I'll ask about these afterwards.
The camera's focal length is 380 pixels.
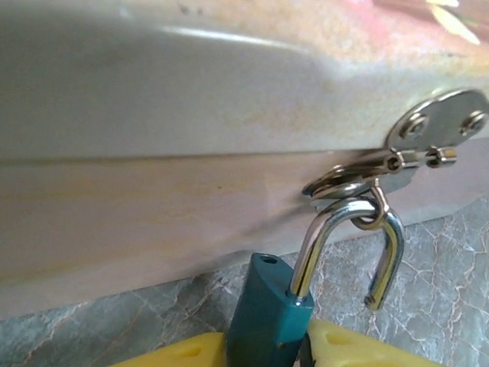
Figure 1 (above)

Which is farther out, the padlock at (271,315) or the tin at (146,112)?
Between the padlock at (271,315) and the tin at (146,112), the object deeper in the scene is the padlock.

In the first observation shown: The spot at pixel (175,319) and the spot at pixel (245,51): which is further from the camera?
Out of the spot at pixel (175,319) and the spot at pixel (245,51), the one further from the camera is the spot at pixel (175,319).

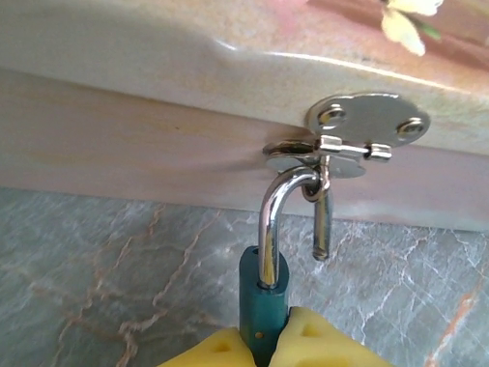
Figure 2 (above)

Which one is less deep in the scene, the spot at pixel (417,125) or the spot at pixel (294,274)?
Between the spot at pixel (417,125) and the spot at pixel (294,274), the one that comes first in depth is the spot at pixel (417,125).

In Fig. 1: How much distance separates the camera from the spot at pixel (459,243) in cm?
The spot at pixel (459,243) is at a depth of 16.5 centimeters.

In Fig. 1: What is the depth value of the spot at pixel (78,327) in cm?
From the lens, the spot at pixel (78,327) is about 9.2 centimeters away.

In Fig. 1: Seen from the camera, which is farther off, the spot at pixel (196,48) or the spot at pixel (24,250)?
Ranking the spot at pixel (196,48) and the spot at pixel (24,250) by depth, the farther comes out as the spot at pixel (24,250).

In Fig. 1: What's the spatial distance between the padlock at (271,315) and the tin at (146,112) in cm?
From the padlock at (271,315) to the tin at (146,112) it is 5.2 centimeters.

